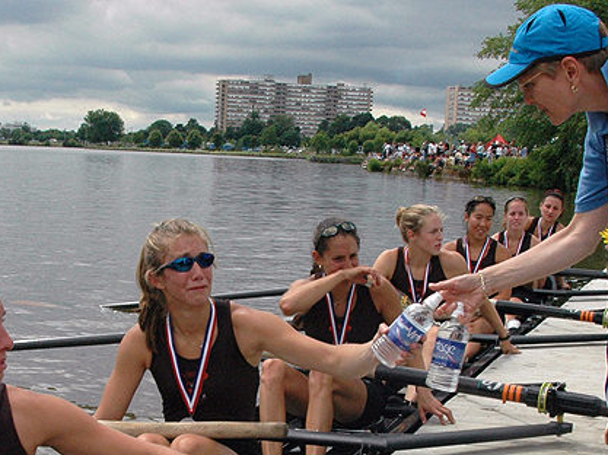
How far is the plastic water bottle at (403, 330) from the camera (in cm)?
375.0
